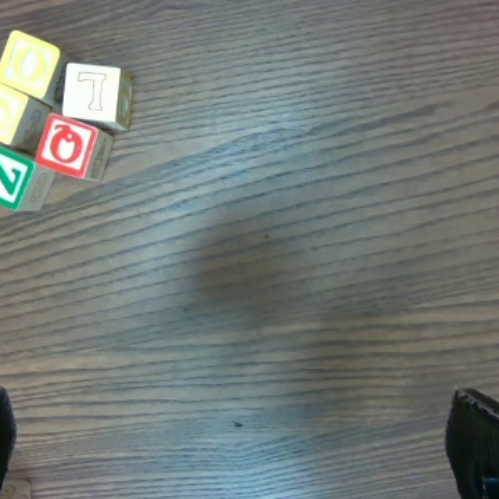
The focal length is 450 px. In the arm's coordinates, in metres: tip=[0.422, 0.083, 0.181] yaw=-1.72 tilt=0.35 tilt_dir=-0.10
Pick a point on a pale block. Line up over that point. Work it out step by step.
Pale block: at (97, 99)
Where the gripper would land: (235, 279)
Offset right in the image: about -0.075 m
Offset up in the image: about 0.104 m
Image right, in the arm's axes = (cos(yaw), sin(yaw)) = (cos(-1.72), sin(-1.72)) = (-0.149, -0.989)
Image up, in the arm's axes = (-sin(yaw), cos(yaw)) = (0.989, -0.149)
Move = offset right * image right + offset up * image up = -0.075 * (-0.149, -0.989) + 0.104 * (0.989, -0.149) = (0.114, 0.059) m
Goal = tip + move = (0.422, 0.083) + (0.114, 0.059) = (0.536, 0.142) m
Distance to move = sqrt(0.114^2 + 0.059^2) = 0.128 m
Lined up before the move (within 0.02 m)? 0.128 >= 0.02, so no
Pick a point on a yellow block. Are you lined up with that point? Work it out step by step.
Yellow block: at (29, 60)
Where the gripper would land: (235, 279)
Offset right in the image: about -0.113 m
Offset up in the image: about 0.126 m
Image right, in the arm's axes = (cos(yaw), sin(yaw)) = (cos(-1.72), sin(-1.72)) = (-0.149, -0.989)
Image up, in the arm's axes = (-sin(yaw), cos(yaw)) = (0.989, -0.149)
Move = offset right * image right + offset up * image up = -0.113 * (-0.149, -0.989) + 0.126 * (0.989, -0.149) = (0.141, 0.093) m
Goal = tip + move = (0.422, 0.083) + (0.141, 0.093) = (0.563, 0.176) m
Distance to move = sqrt(0.141^2 + 0.093^2) = 0.169 m
Lined up (within 0.02 m)? 0.169 >= 0.02, so no
